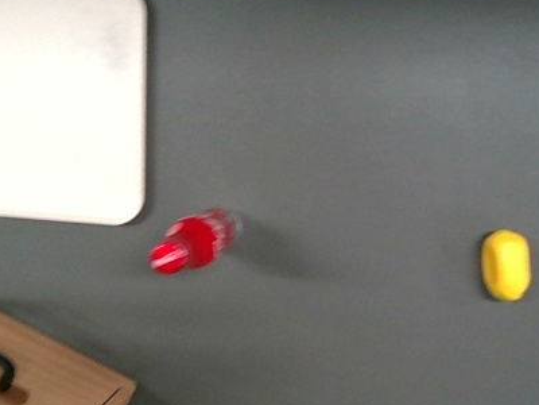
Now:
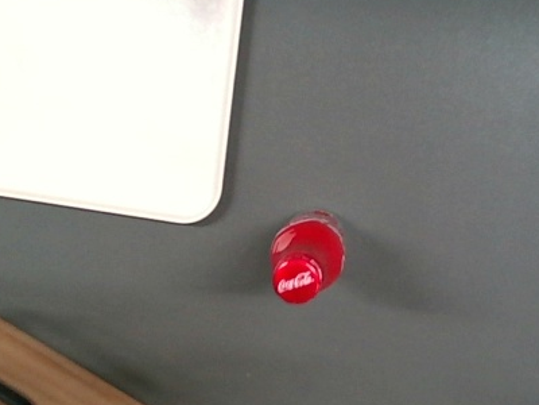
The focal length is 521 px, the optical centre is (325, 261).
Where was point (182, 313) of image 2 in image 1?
[124, 293]
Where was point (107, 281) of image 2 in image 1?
[65, 272]
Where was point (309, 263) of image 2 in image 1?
[175, 247]
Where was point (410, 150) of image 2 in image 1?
[282, 157]
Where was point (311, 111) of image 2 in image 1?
[205, 133]
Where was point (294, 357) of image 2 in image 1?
[212, 320]
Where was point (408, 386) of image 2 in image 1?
[302, 337]
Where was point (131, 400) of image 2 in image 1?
[92, 361]
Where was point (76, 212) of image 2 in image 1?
[37, 222]
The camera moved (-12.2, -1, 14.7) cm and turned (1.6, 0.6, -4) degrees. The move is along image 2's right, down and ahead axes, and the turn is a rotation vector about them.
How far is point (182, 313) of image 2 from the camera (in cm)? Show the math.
Same point in image 1: (124, 293)
Lens distortion: small
Corrected for the turn = (124, 293) rotated by (-1.6, -0.6, 4) degrees = (115, 293)
Disparity in x = 115 - 182 = -67 px
Pixels from centre = 115 - 325 = -210 px
Depth = (focal length * move right - pixels from centre * move ahead) / disparity = (521 * (-12.2) - (-210) * 14.7) / (-67) = (-6356.2 - (-3087)) / (-67) = -3269.2 / (-67) = 48.8 cm
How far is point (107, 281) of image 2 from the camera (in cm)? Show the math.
Same point in image 1: (65, 272)
Lens distortion: small
Corrected for the turn = (65, 272) rotated by (-1.6, -0.6, 4) degrees = (57, 268)
Disparity in x = 57 - 107 = -50 px
Pixels from centre = 57 - 325 = -268 px
Depth = (focal length * move right - pixels from centre * move ahead) / disparity = (521 * (-12.2) - (-268) * 14.7) / (-50) = (-6356.2 - (-3939.6)) / (-50) = -2416.6 / (-50) = 48.3 cm
